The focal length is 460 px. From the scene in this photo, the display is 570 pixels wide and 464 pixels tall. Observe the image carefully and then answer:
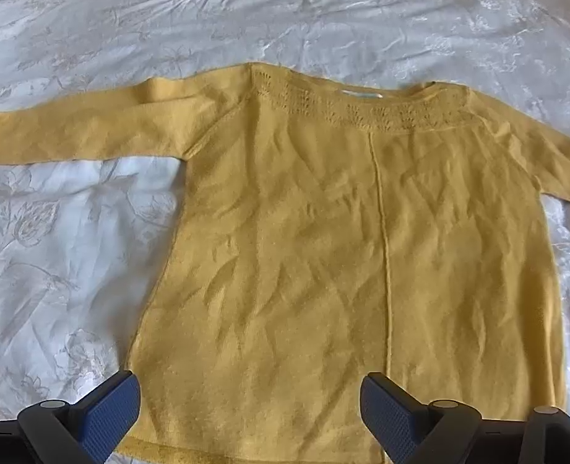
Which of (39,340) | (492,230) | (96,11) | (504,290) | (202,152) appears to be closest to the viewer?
(39,340)

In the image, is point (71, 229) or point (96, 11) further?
point (96, 11)

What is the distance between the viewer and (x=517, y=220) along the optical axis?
17.13 inches

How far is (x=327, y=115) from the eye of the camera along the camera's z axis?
52.4 cm

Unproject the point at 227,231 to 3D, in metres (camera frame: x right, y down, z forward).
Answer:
(-0.052, -0.001, 0.418)

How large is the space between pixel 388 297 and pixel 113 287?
0.238 m

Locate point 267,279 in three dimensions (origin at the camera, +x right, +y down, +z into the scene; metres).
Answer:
(-0.015, 0.040, 0.390)

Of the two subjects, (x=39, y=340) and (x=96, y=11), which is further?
(x=96, y=11)

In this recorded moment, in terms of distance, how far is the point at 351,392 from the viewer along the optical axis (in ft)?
1.087

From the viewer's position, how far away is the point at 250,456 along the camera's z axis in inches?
12.10

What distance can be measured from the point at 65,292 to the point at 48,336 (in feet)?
0.158

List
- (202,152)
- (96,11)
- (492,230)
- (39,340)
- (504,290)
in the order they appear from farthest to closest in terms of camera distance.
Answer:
(96,11), (202,152), (492,230), (504,290), (39,340)

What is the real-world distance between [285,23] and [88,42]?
0.304 metres

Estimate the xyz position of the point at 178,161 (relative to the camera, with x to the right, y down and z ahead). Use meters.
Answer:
(-0.111, -0.075, 0.475)

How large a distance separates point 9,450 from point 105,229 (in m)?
0.364

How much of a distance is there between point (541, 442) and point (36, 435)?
0.102 metres

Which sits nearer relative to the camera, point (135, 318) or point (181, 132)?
point (135, 318)

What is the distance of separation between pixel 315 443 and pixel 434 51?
56.5 centimetres

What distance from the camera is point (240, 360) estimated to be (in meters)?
0.341

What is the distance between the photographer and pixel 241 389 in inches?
12.89

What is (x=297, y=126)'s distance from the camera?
511mm

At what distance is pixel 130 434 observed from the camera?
310 mm

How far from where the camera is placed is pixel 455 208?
0.444m
